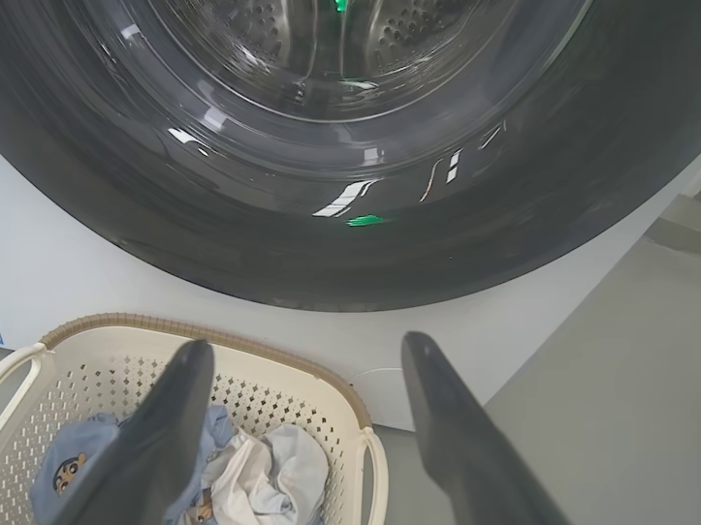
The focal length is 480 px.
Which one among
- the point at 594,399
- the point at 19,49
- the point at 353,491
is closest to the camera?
the point at 19,49

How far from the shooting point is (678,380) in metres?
0.827

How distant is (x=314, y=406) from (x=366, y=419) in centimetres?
6.2

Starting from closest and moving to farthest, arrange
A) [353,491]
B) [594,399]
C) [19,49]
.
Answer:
[19,49], [353,491], [594,399]

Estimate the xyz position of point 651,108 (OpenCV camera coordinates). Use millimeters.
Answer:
(162, -83, 265)

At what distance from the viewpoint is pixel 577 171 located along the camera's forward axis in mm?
290

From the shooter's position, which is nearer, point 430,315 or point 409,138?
point 409,138

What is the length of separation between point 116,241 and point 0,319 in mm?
208

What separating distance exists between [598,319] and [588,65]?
727 mm

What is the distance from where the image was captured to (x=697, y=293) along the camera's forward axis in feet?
3.575

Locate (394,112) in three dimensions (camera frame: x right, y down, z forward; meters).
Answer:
(0.030, -0.103, 0.331)

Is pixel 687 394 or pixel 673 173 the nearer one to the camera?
pixel 673 173

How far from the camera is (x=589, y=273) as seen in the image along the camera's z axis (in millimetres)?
398

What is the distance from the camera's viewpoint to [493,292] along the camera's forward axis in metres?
0.411

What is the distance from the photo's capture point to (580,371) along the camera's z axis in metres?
0.763

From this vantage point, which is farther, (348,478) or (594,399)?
(594,399)

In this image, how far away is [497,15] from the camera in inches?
11.41

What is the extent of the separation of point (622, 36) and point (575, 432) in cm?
56.2

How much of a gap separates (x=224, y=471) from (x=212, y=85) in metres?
0.304

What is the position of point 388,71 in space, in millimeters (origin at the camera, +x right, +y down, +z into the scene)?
(26, -131, 328)

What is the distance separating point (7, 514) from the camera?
331 mm

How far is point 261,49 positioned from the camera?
1.059 feet

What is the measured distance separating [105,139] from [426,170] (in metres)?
0.207
